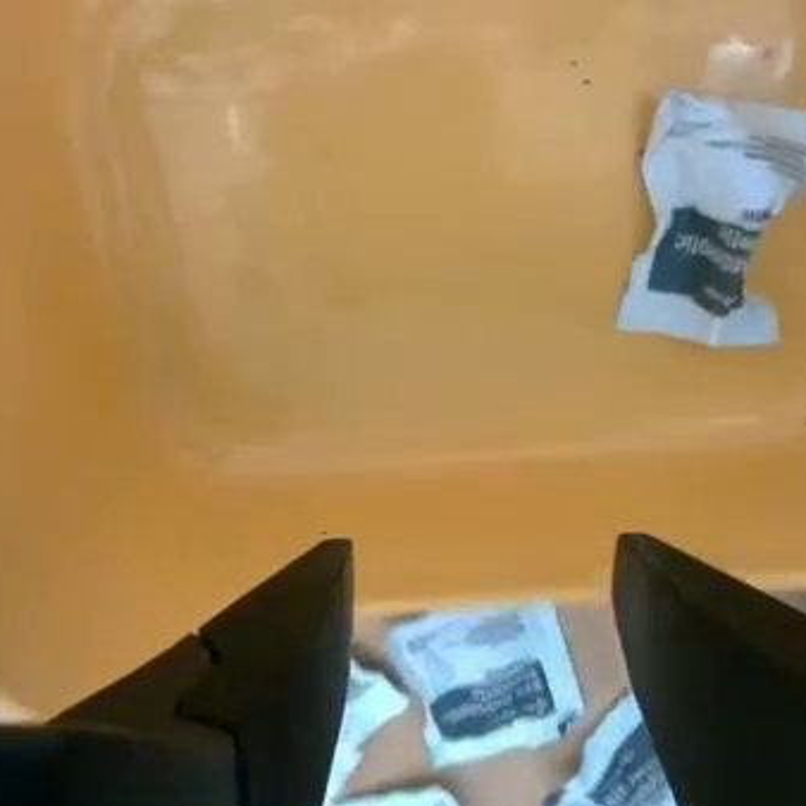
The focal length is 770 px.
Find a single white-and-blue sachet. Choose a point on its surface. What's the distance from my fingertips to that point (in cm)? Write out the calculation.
Where the fingertips would meet: at (483, 564), depth ~ 10.9 cm
Single white-and-blue sachet: at (716, 213), depth ~ 16.6 cm
Forward = object depth - fingertip depth = 16.6 - 10.9 = 5.7 cm
Right of the fingertips ~ 5.6 cm
Down from the fingertips ~ -6.6 cm
Straight-line distance = sqrt(forward**2 + right**2 + down**2) = sqrt(5.7**2 + 5.6**2 + (-6.6)**2) = 10.4 cm
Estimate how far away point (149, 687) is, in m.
0.06
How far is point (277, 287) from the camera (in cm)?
17.8
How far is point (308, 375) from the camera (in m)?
0.19
